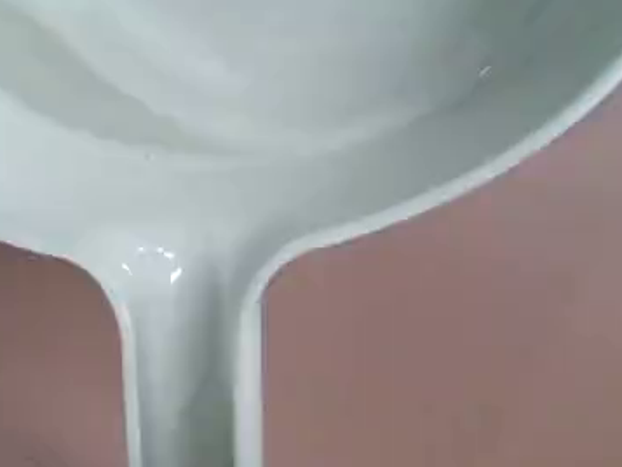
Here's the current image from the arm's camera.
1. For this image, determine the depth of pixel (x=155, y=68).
Around 20.1 cm.
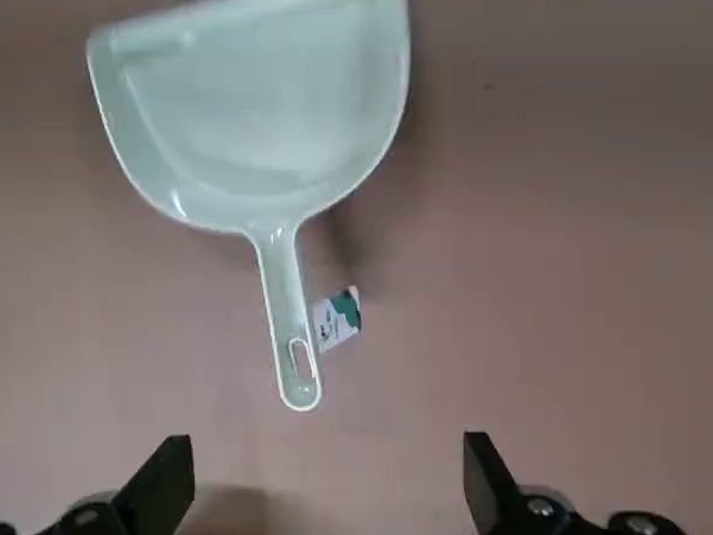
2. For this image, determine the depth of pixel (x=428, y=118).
Around 35.0 cm.
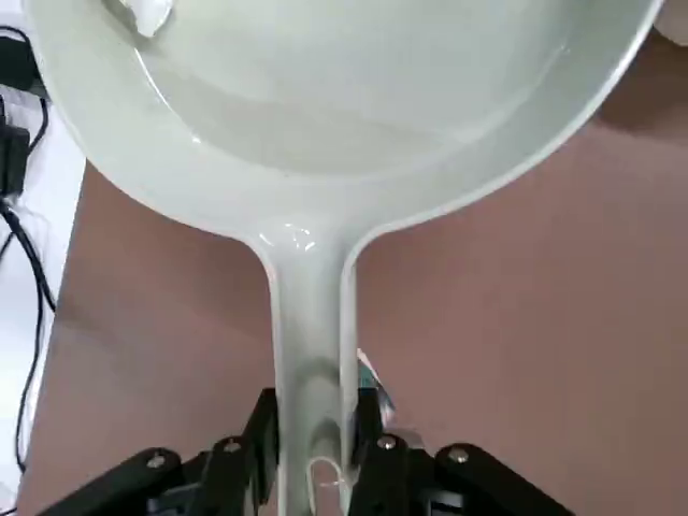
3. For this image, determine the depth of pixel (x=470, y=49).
Around 17.6 cm.
